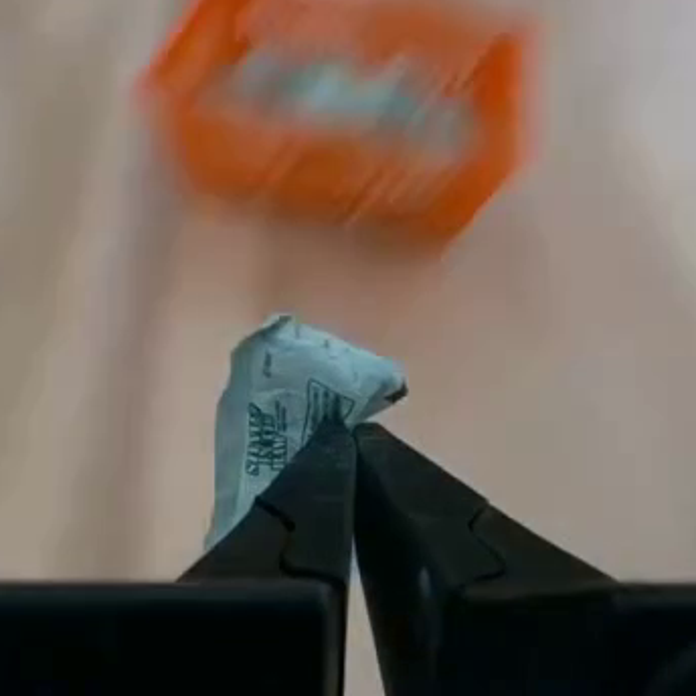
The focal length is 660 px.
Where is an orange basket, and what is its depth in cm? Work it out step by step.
Location: (340, 172)
Edges: (151, 68), (519, 132)
Size in the image = sqrt((519 - 151)**2 + (132 - 68)**2) = 374 px
Physical size ~ 15.1 cm
Depth = focal length * physical size / size in the image = 660 * 15.1 / 374 = 26.6 cm
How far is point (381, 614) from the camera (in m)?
0.084
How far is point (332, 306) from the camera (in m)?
0.259
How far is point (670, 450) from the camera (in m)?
0.232
